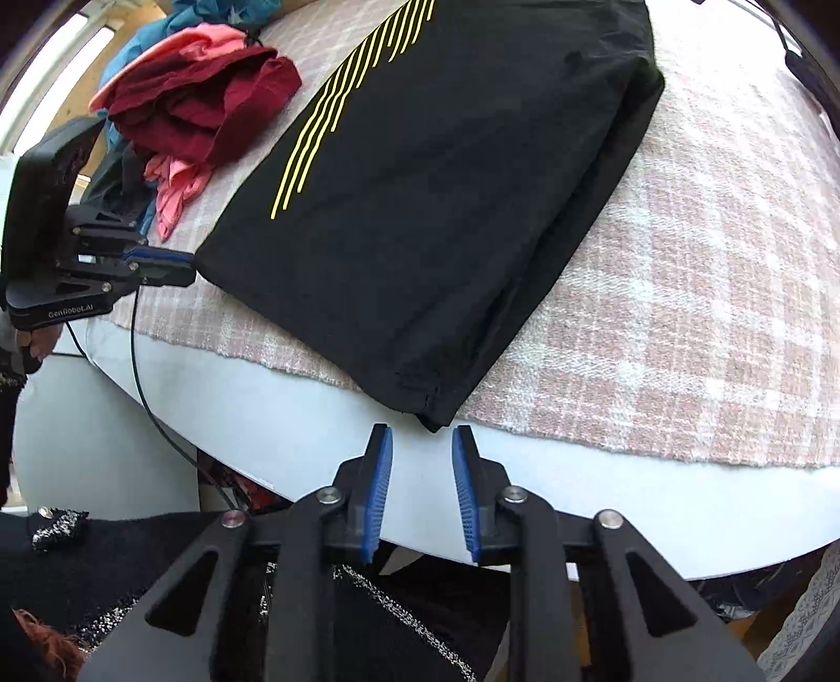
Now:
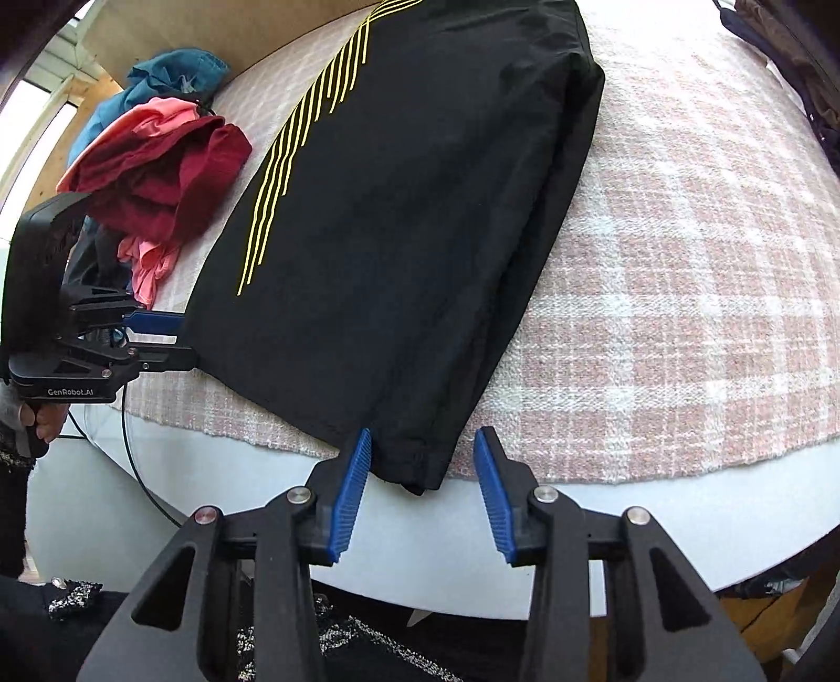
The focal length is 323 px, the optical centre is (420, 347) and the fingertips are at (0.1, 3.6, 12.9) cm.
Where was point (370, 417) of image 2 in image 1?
[391, 352]
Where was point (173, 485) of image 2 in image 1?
[176, 406]
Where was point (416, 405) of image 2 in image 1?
[436, 348]
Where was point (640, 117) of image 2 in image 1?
[690, 128]
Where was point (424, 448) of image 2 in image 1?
[439, 389]
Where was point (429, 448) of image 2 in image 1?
[444, 389]
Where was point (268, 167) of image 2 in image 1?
[319, 102]
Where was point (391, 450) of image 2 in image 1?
[407, 385]
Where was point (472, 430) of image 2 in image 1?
[493, 379]
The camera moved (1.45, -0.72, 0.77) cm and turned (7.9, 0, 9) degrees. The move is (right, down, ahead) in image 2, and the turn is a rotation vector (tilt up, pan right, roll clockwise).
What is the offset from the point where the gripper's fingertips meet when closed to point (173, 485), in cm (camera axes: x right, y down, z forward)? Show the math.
In image 1: (176, 406)
Lens distortion: too large to triangulate
Depth ≈ 20.1 cm
Right of the camera ≈ -21.7 cm
Down from the camera ≈ 12.2 cm
From the fingertips = (right, down, depth) - fingertips = (-21.7, 12.2, 20.1) - (0.1, 3.6, 12.9) = (-21.8, 8.6, 7.2) cm
Between the fingers? no
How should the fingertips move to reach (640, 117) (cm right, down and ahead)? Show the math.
In image 1: (690, 128)
Lens distortion: too large to triangulate
Depth ≈ 11.9 cm
Right of the camera ≈ 13.1 cm
Down from the camera ≈ -13.7 cm
From the fingertips = (right, down, depth) - fingertips = (13.1, -13.7, 11.9) - (0.1, 3.6, 12.9) = (13.0, -17.3, -1.0) cm
Between the fingers? no
